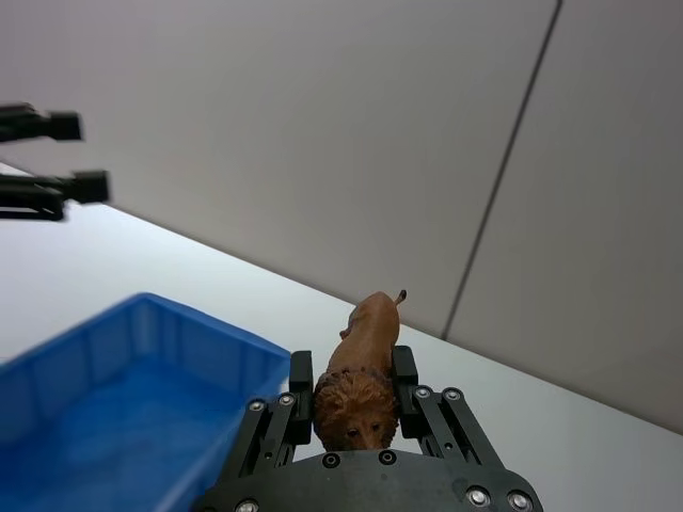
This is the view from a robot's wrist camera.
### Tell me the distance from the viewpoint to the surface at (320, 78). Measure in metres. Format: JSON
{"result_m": 0.52}

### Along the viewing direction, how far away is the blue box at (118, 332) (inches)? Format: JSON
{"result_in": 16}

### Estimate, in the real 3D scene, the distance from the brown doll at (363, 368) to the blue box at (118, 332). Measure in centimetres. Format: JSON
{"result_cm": 33}

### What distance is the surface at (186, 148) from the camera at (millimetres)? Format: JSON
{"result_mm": 649}

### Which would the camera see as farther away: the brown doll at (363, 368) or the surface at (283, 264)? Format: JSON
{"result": "surface at (283, 264)"}

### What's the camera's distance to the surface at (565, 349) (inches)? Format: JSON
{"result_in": 20}

